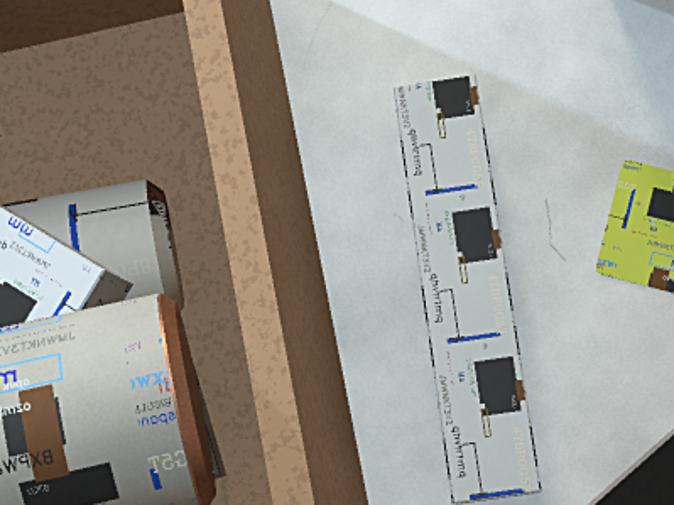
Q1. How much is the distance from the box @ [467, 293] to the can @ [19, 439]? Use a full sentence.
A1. The box @ [467, 293] and the can @ [19, 439] are 21.3 cm apart.

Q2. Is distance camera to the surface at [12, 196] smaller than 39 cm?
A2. no

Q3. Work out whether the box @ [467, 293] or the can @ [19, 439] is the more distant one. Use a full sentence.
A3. Of the box @ [467, 293] and the can @ [19, 439], the camera is farther from the box.

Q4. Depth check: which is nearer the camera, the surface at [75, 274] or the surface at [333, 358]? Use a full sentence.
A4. The nearer to the camera, of the surface at [75, 274] and the surface at [333, 358], is the surface at [75, 274].

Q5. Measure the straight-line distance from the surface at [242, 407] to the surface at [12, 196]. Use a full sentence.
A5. Measured in 3D, the distance from the surface at [242, 407] to the surface at [12, 196] is 14.7 cm.

